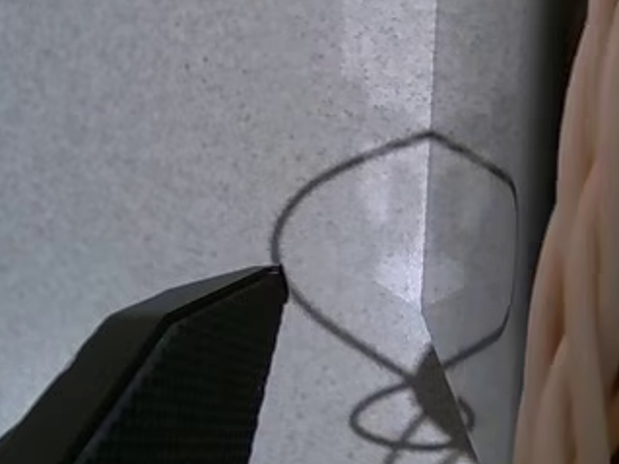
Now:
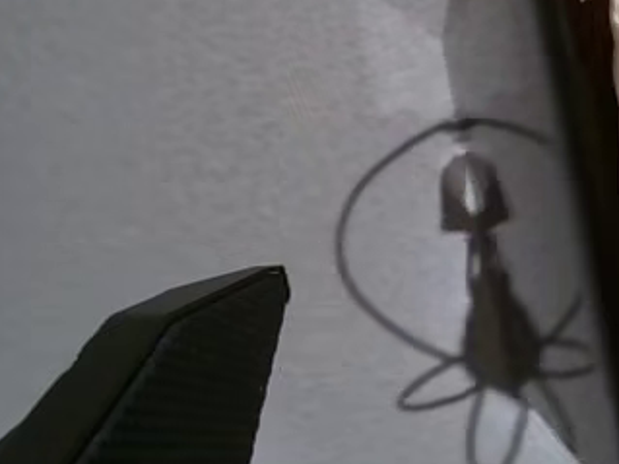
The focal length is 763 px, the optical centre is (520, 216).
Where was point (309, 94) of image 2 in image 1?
out of view
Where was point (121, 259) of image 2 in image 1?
out of view
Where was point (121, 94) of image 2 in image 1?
out of view
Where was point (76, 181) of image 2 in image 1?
out of view
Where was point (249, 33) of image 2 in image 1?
out of view
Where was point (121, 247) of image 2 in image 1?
out of view
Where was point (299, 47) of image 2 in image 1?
out of view
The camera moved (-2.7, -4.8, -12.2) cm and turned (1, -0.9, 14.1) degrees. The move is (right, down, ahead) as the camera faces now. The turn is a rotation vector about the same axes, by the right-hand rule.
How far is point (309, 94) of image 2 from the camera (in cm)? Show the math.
Match in image 1: out of view, so can't triangulate
Estimated depth ≈ 59.9 cm
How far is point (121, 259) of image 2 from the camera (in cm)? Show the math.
Match in image 1: out of view, so can't triangulate
Estimated depth ≈ 60.3 cm
